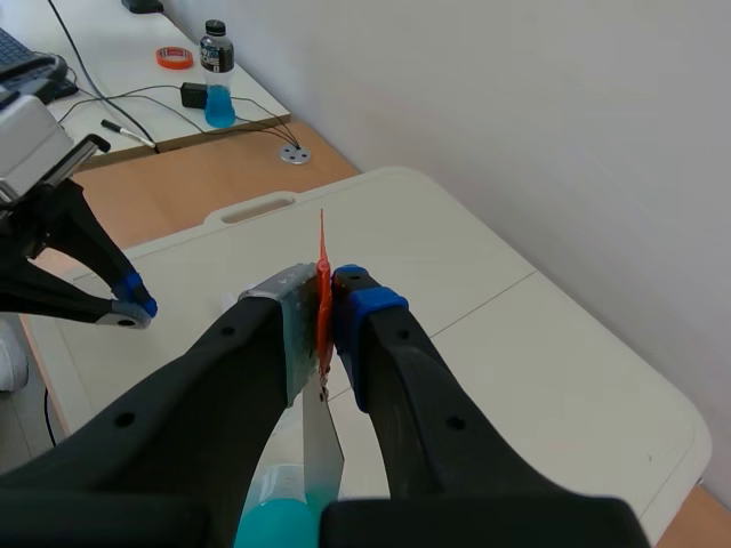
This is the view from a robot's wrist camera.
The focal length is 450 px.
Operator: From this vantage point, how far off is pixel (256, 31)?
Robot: roughly 1.181 m
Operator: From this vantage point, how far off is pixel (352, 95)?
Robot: roughly 0.986 m
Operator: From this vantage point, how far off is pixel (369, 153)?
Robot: roughly 1.019 m
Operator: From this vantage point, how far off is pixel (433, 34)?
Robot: roughly 0.761 m
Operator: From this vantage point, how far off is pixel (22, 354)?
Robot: roughly 0.870 m
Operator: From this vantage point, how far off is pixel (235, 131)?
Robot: roughly 1.089 m
